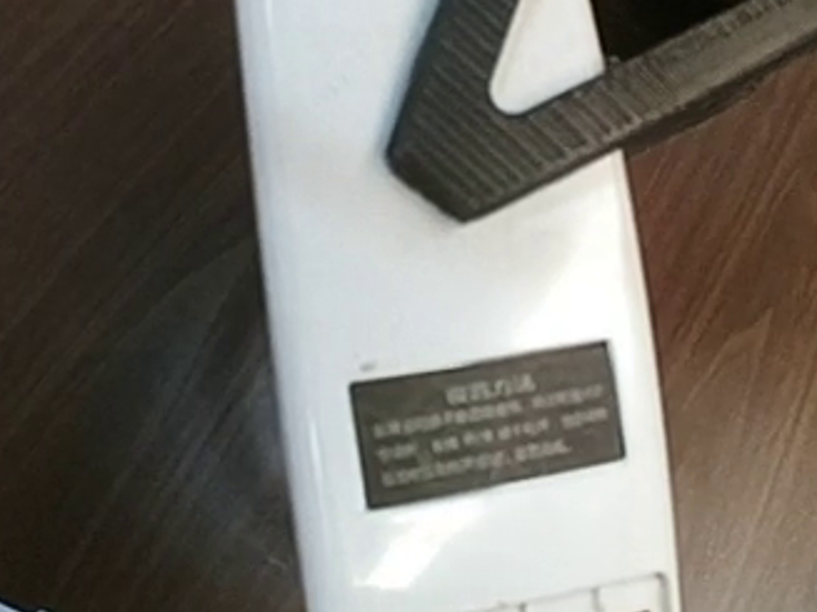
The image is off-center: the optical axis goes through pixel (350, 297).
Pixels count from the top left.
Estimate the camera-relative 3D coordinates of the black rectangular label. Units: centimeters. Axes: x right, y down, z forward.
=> 1.8, 1.6, 10.8
